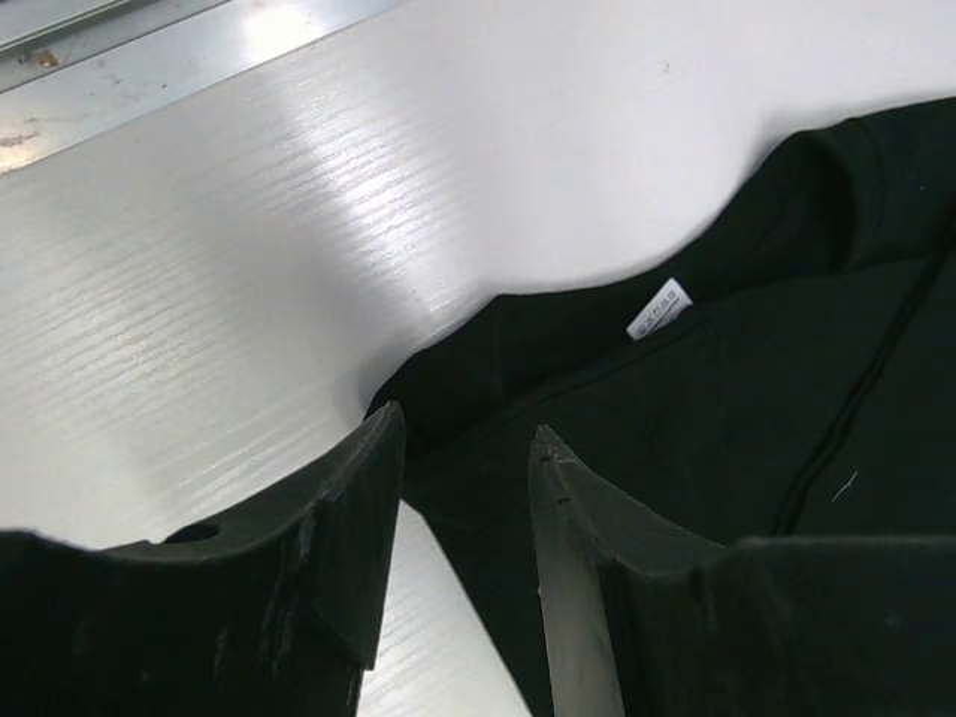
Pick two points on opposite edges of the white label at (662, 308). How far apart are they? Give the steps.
Physical span ≈ 2.6 cm
Edges: (632, 339), (682, 288)
Apparent span = √((682 - 632)² + (339 - 288)²) = 71 px
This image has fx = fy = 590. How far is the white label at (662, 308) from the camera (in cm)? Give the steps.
Distance = focal length · physical span / apparent span = 590 · 2.6 / 71 = 21.6 cm
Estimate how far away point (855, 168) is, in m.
0.211
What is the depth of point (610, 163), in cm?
19.4
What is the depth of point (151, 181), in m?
0.160
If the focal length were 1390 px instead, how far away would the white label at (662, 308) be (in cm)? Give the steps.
Distance = focal length · physical span / apparent span = 1390 · 2.6 / 71 = 50.9 cm
